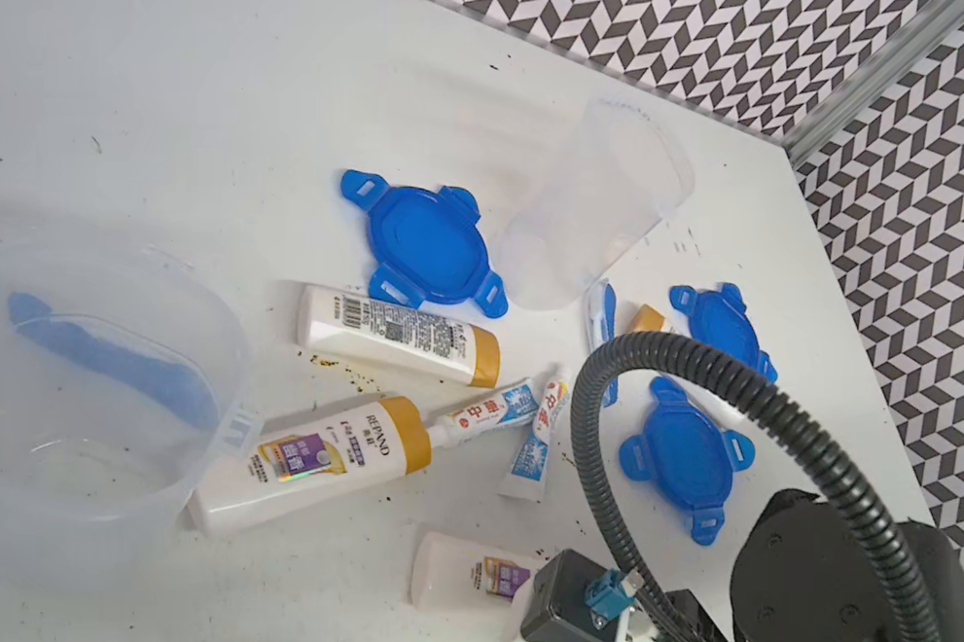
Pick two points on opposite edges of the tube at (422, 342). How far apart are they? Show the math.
Real size ≈ 12.4 cm
Endpoints: (300, 315), (499, 359)
Size in pixels = √((499 - 300)² + (359 - 315)²) = 204 px
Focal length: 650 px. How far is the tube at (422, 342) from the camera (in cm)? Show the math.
Depth = focal length · real size / size in pixels = 650 · 12.4 / 204 = 39.5 cm
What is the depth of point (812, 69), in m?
0.817
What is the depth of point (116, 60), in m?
0.385
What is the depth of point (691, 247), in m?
0.668
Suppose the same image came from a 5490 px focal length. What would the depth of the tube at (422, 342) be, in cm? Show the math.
Depth = focal length · real size / size in pixels = 5490 · 12.4 / 204 = 333.7 cm
